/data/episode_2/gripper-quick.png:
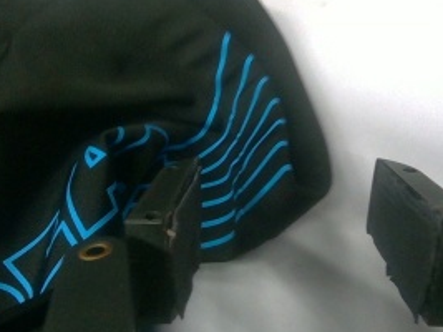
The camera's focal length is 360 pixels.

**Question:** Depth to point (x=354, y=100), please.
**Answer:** 14.1 cm

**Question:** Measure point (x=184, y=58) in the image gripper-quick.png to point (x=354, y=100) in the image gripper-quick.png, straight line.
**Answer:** 7.5 cm

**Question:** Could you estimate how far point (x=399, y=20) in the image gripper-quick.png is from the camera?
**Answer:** 15.1 cm

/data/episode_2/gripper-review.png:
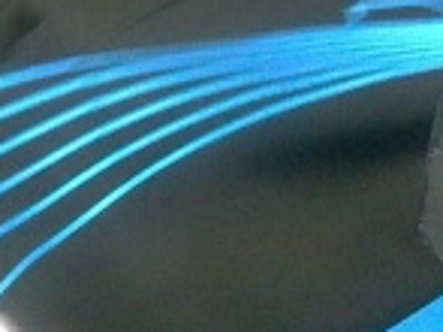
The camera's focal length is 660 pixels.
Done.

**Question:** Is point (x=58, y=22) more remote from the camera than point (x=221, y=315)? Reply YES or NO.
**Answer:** YES

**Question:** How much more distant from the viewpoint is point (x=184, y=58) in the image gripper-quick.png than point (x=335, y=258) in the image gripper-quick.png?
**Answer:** 4.2 cm

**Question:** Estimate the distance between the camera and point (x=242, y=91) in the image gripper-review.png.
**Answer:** 20.2 cm

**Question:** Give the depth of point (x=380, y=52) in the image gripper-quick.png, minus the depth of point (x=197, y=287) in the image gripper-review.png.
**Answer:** -2.6 cm

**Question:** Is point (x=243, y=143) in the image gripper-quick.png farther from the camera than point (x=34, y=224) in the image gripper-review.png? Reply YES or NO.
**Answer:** NO

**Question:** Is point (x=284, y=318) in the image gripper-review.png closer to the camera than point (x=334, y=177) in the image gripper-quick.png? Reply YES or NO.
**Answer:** NO

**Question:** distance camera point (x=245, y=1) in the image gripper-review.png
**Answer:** 22.6 cm

